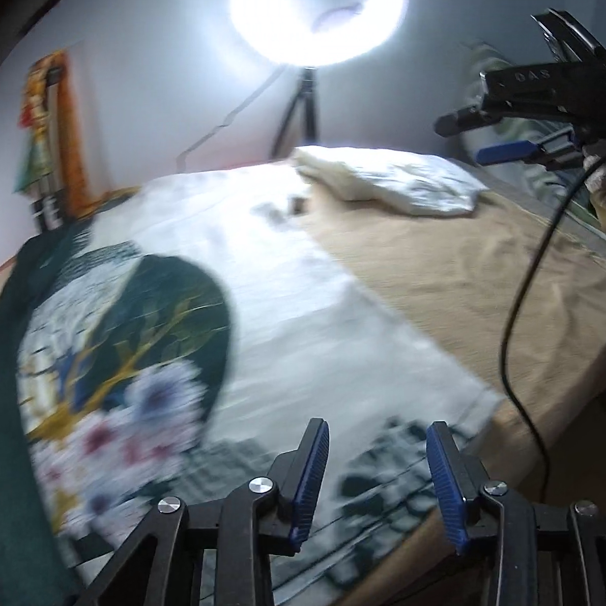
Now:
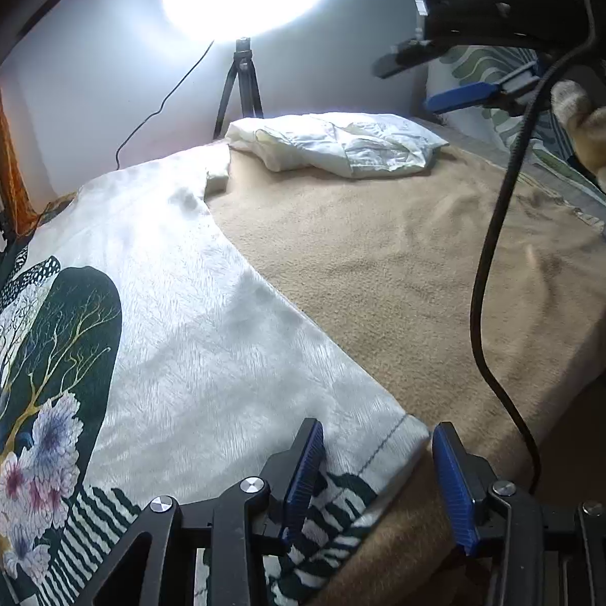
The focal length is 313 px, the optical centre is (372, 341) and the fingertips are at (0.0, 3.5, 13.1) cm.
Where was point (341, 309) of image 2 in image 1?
[426, 318]
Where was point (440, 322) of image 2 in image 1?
[495, 334]
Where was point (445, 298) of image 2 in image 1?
[498, 318]
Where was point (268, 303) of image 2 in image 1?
[371, 308]
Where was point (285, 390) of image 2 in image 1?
[396, 370]
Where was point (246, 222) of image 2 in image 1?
[335, 242]
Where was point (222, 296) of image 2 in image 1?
[330, 298]
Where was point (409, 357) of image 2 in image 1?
[477, 356]
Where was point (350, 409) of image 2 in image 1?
[446, 384]
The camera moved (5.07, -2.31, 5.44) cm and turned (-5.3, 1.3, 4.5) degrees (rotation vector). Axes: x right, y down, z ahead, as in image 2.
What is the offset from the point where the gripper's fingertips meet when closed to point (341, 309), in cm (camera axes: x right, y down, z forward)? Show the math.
Same point in image 1: (426, 318)
Lens distortion: small
With the camera's turn undone = (426, 318) rotated by (5.3, -1.3, -4.5) degrees = (416, 285)
Disparity in x = 416 - 341 = 75 px
Pixels from centre = 416 - 372 = 44 px
Depth = (focal length × move right - pixels from centre × move ahead) / disparity = (313 × 5.07 - 44 × 5.44) / 75 = (1586.91 - 239.36) / 75 = 1347.55 / 75 = 18.0 cm
Right of the camera = (x - centre x) × depth / focal length = (341 - 372) × 18.0 / 313 = -1.8 cm
Down from the camera = (y - centre y) × depth / focal length = (309 - 341) × 18.0 / 313 = -1.8 cm
From the fingertips = (right, down, depth) - fingertips = (-1.8, -1.8, 18.0) - (0.0, 3.5, 13.1) = (-1.8, -5.3, 4.9) cm
Would the fingertips close on that exact spot? no
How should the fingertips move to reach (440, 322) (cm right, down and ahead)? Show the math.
Same point in image 1: (495, 334)
Lens distortion: too large to triangulate
Depth by eye ≈ 17.8 cm
Right of the camera = (x - centre x) × depth / focal length = (440 - 372) × 17.8 / 313 = 3.9 cm
Down from the camera = (y - centre y) × depth / focal length = (322 - 341) × 17.8 / 313 = -1.1 cm
From the fingertips = (right, down, depth) - fingertips = (3.9, -1.1, 17.8) - (0.0, 3.5, 13.1) = (3.9, -4.6, 4.7) cm
Would the fingertips close on that exact spot? no
